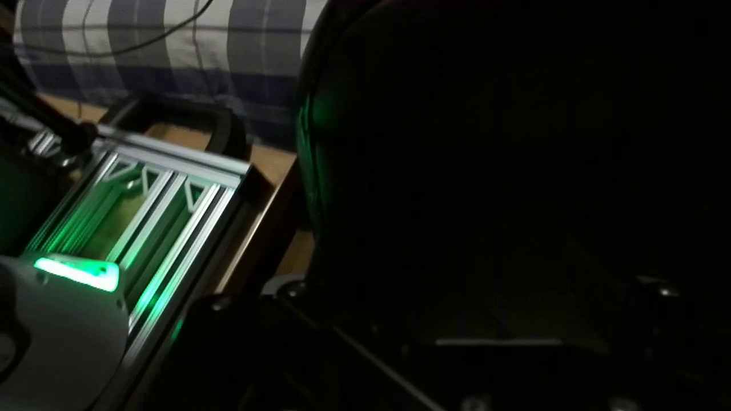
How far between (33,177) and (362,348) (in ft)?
1.94

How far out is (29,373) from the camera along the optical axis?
1.061 ft

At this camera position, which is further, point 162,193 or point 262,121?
point 262,121

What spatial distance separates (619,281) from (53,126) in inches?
24.97

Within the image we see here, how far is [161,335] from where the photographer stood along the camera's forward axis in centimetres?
42.5

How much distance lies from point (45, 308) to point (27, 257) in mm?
213

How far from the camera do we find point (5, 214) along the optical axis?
0.49 meters

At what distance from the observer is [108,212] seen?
0.52 metres

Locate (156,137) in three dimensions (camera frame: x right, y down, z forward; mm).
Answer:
(-298, -99, 593)

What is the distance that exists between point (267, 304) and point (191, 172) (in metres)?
0.43

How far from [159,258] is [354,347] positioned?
443 millimetres

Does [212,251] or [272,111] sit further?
[272,111]

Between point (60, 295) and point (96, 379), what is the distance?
0.09 meters

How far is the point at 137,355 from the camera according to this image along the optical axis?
0.41 metres

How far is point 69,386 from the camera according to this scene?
0.36 m

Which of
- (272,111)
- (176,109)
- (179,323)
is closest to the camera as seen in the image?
(179,323)

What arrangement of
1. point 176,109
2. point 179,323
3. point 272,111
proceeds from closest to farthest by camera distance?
point 179,323 → point 176,109 → point 272,111

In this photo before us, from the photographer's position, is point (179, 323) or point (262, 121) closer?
point (179, 323)

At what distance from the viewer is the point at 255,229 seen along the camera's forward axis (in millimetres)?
488

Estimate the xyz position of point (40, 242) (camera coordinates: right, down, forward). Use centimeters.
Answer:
(-40.0, 4.3, 51.3)

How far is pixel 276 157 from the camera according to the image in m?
0.53

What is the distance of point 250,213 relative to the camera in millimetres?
494

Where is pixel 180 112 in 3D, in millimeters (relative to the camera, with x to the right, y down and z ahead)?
(-262, -133, 585)
